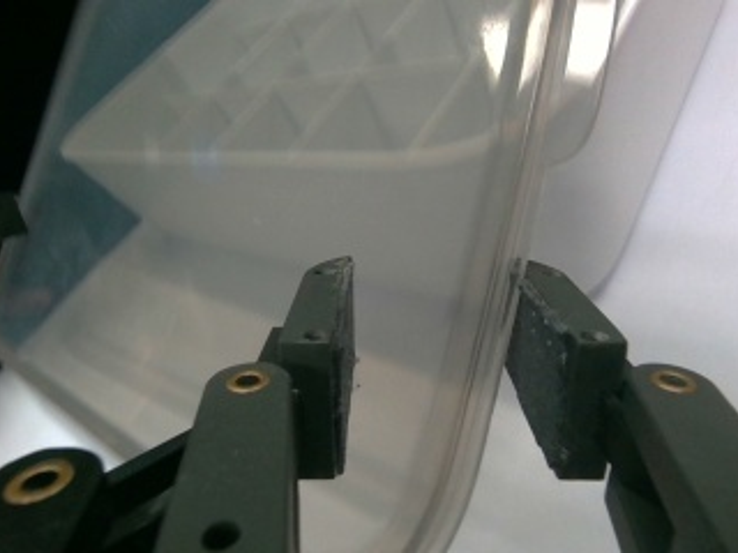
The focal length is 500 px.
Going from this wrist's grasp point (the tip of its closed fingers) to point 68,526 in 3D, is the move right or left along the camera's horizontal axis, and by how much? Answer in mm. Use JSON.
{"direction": "left", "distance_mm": 44}

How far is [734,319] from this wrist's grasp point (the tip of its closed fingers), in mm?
94

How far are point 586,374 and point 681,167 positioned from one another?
146mm

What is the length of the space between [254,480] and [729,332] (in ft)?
0.460

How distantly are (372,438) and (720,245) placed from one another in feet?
0.420

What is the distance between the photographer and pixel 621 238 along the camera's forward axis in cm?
17.0

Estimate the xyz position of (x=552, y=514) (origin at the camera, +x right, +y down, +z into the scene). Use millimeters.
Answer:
(49, 63, 130)

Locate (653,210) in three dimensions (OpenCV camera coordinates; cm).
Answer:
(10.1, -2.3, 17.2)

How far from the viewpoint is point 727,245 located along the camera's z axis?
15.1 cm

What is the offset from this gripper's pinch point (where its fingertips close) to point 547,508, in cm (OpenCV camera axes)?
(3.4, 5.6, 2.0)

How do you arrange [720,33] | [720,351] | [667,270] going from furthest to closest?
[720,33] > [667,270] > [720,351]

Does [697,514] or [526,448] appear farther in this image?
[526,448]

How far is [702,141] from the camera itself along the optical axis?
7.08 inches

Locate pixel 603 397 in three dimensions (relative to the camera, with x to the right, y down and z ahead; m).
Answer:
(0.034, 0.018, 0.071)

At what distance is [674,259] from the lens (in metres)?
0.157

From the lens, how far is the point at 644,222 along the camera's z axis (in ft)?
0.560

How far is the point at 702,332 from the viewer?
0.139m

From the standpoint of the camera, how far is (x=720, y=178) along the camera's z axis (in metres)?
0.167

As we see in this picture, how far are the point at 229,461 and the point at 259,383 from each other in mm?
15

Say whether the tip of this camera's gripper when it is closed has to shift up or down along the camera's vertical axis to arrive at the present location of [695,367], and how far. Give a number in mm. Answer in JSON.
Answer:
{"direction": "down", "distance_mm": 19}

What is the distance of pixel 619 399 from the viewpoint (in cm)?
7.1

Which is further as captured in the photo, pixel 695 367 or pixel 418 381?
pixel 418 381

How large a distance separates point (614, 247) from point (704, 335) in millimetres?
42

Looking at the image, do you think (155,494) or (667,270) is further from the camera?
(667,270)

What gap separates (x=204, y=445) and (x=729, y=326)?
144 mm

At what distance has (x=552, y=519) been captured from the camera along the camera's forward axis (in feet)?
0.426

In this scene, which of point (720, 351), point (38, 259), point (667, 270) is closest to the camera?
point (720, 351)
